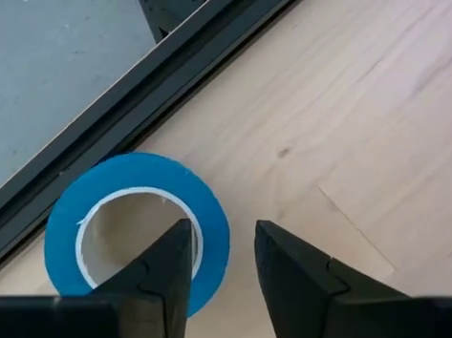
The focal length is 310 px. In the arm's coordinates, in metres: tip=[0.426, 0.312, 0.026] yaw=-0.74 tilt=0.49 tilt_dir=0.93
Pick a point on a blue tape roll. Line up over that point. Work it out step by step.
Blue tape roll: pixel (135, 229)
Spot straight below the gripper: (221, 229)
Offset right in the picture ≈ -0.036 m
Offset up in the picture ≈ 0.000 m
Picture right, in the arm's axes = (cos(yaw), sin(yaw)) = (cos(-0.74), sin(-0.74)) = (0.738, -0.674)
Picture up, in the arm's axes = (-sin(yaw), cos(yaw)) = (0.674, 0.738)
Move = offset right · picture right + offset up · picture up = -0.036 · (0.738, -0.674) + 0.000 · (0.674, 0.738) = (-0.027, 0.024) m
New position = tip + move = (0.426, 0.312) + (-0.027, 0.024) = (0.399, 0.336) m
Length of the move = √((-0.027)² + 0.024²) = 0.036 m
Lined up before the move (within 0.02 m)? 0.036 ≥ 0.02, so no
